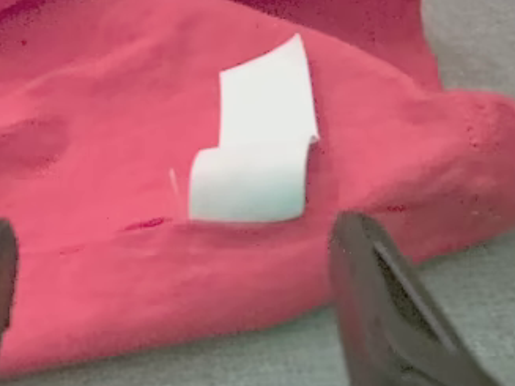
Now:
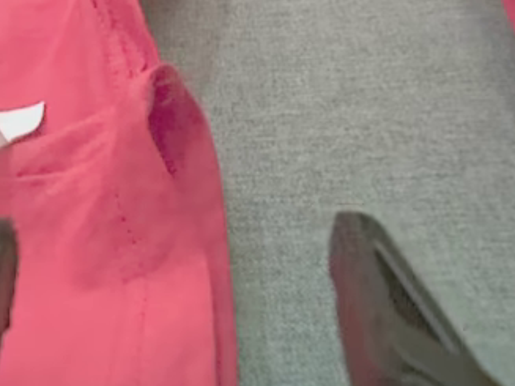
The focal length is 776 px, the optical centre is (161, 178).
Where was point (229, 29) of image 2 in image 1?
out of view
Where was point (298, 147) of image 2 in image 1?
out of view
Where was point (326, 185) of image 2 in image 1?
out of view
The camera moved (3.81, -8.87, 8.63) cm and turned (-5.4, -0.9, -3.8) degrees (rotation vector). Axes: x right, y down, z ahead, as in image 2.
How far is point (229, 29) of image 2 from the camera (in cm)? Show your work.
In image 1: out of view, so can't triangulate
Depth by eye ≈ 23.0 cm
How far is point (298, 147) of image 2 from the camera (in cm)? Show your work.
In image 1: out of view, so can't triangulate
Depth by eye ≈ 18.8 cm
